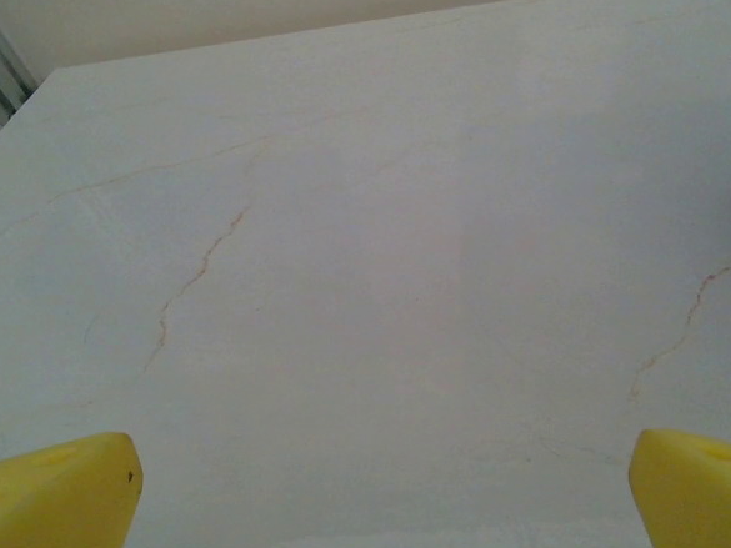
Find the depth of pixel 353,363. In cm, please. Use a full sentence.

Pixel 353,363 has a depth from the camera of 18.5 cm.

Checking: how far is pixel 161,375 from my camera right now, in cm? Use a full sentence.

Pixel 161,375 lies at roughly 19.5 cm from the camera.

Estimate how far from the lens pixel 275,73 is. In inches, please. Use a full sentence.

The estimated depth of pixel 275,73 from the camera is 14.1 in.

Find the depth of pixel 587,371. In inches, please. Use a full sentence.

From the lens, pixel 587,371 is about 6.6 in away.

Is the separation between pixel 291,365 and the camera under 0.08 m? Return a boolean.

False

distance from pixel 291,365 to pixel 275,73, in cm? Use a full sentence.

Between pixel 291,365 and pixel 275,73, the distance is 25.2 cm.

